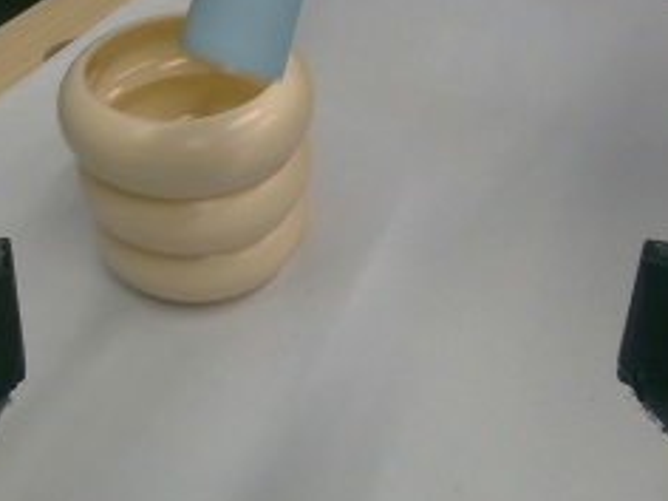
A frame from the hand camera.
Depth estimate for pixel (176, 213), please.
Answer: The camera is 23.3 centimeters from pixel (176, 213).
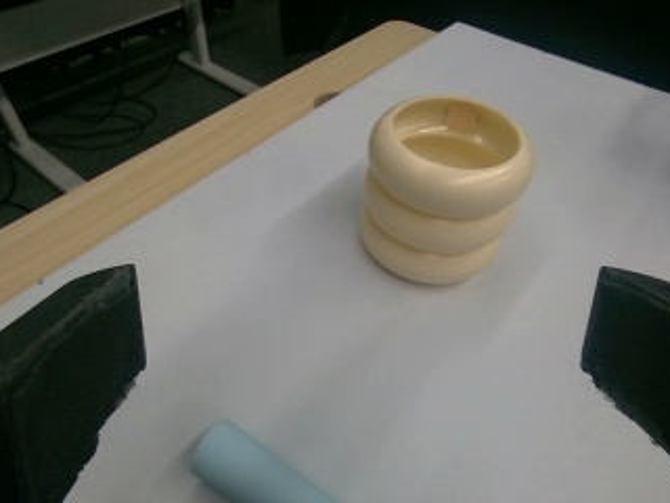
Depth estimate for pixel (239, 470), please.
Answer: The camera is 21.8 centimeters from pixel (239, 470).
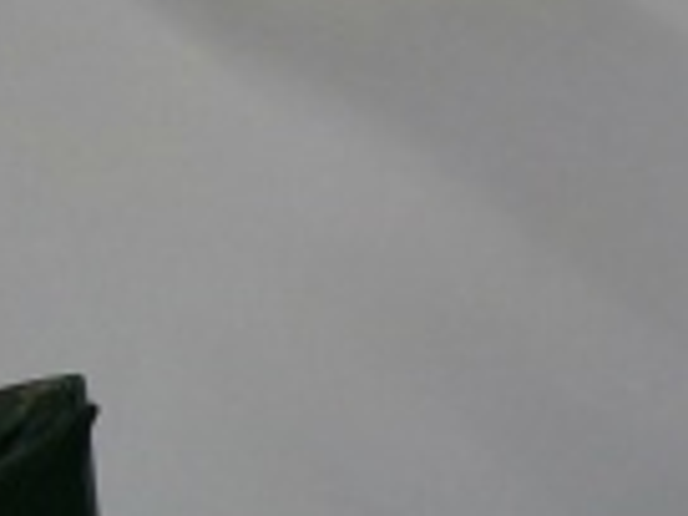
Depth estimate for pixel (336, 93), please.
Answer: The camera is 26.2 centimeters from pixel (336, 93).
